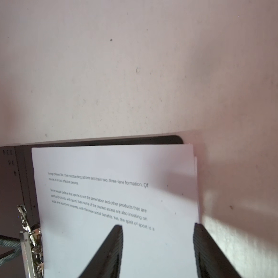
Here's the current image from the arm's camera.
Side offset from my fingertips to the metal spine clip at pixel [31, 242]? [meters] 0.166 metres left, more or less.
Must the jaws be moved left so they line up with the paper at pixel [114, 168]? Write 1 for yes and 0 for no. 1
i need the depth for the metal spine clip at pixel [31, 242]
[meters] It's roughly 0.213 metres from the lens.
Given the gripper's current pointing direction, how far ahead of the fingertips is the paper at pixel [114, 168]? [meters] 0.054 metres.
